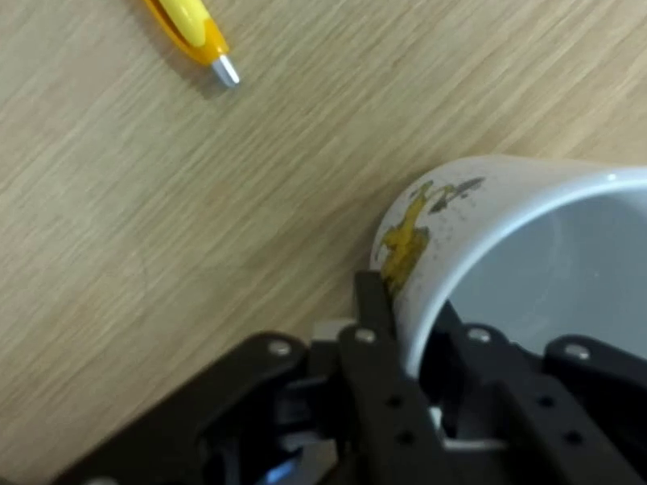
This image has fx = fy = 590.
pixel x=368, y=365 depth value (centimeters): 11.2
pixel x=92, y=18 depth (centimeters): 17.8
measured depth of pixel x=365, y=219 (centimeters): 20.7
